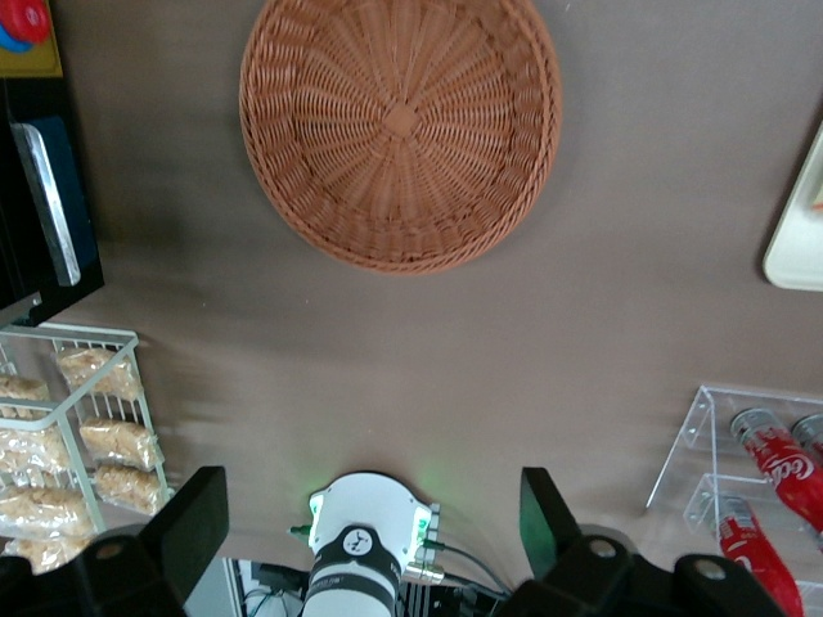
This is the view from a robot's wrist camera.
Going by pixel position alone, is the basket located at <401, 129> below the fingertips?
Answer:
No.
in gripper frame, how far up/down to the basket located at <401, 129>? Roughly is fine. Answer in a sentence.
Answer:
The gripper's vertical error to the basket located at <401, 129>, expressed in its own frame, is 18 centimeters up.
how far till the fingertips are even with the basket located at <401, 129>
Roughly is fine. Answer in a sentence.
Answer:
To be level with the basket located at <401, 129>, the gripper must still advance 37 centimeters.
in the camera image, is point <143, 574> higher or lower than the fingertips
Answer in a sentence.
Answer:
In the camera image, point <143, 574> appears lower than the fingertips.
